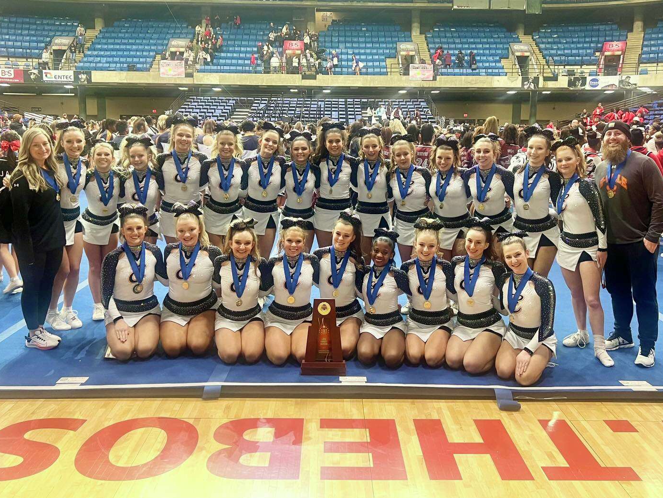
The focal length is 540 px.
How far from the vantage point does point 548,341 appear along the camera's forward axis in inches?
130

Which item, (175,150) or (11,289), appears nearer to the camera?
(175,150)

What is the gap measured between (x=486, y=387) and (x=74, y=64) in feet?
67.5

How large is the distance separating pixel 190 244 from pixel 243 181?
847 millimetres

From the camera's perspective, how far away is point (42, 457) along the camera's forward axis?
102 inches

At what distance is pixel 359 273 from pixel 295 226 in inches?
20.7

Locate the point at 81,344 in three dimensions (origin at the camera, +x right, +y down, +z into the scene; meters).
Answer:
(-1.77, 0.67, 3.86)

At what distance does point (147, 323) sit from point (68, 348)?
0.68 meters

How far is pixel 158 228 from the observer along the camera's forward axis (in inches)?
167

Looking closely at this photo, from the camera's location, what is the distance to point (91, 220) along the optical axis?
401 centimetres

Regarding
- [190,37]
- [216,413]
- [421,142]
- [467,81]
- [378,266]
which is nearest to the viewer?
[216,413]

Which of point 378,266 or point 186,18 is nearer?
point 378,266

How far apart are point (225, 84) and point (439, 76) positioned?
723cm

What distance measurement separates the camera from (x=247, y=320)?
143 inches

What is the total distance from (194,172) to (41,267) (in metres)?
1.25

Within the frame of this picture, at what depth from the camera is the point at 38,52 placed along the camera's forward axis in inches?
805

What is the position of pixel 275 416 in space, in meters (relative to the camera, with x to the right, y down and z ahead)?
(-0.31, 0.91, 2.99)

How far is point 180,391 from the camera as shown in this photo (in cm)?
318

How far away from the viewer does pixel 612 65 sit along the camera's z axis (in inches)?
763

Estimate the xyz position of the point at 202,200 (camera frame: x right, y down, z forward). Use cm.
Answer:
(-101, -37, 425)

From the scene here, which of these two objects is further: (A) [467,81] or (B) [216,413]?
(A) [467,81]

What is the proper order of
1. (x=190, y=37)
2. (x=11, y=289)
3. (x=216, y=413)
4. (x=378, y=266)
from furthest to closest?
(x=190, y=37) → (x=11, y=289) → (x=378, y=266) → (x=216, y=413)

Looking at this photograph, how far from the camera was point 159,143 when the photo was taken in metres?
6.42
